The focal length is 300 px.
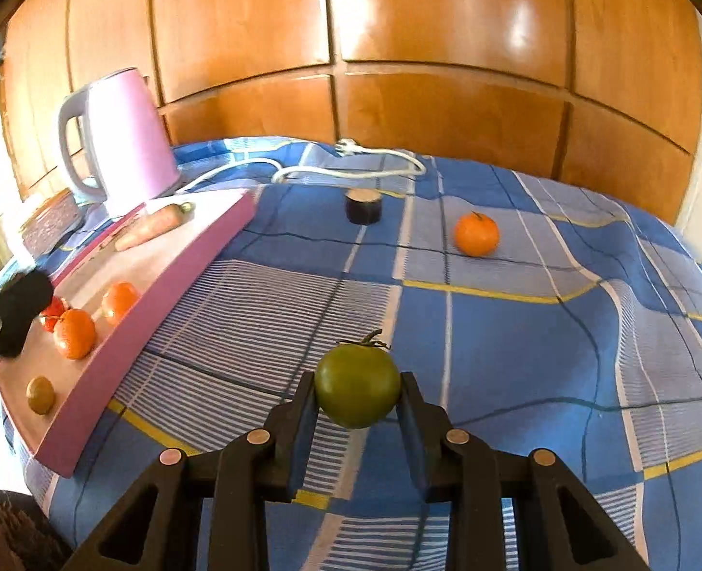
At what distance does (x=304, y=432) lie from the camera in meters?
0.088

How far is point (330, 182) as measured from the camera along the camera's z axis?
1.130 ft

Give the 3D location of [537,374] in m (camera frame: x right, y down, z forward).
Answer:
(0.110, 0.051, 0.144)

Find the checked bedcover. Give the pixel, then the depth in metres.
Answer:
[532, 350], 0.159 metres

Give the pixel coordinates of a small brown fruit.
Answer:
[40,395]

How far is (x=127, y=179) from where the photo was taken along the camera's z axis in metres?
0.331

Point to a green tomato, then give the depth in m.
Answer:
(357, 385), 0.099 m

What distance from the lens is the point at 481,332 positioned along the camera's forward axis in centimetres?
17.4

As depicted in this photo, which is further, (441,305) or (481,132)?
(481,132)

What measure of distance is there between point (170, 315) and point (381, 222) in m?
0.209

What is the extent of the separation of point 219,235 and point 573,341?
0.953 feet

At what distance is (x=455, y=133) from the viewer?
0.422m

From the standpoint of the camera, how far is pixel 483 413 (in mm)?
130

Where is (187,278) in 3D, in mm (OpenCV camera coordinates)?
(-127, -7, 205)

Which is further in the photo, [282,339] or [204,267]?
[204,267]

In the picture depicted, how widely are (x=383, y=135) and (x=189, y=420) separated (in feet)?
1.571

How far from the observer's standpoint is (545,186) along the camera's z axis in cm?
36.8

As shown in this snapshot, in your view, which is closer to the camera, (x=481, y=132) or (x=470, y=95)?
(x=470, y=95)

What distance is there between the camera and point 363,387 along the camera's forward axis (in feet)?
0.325

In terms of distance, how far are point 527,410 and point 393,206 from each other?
0.802 feet
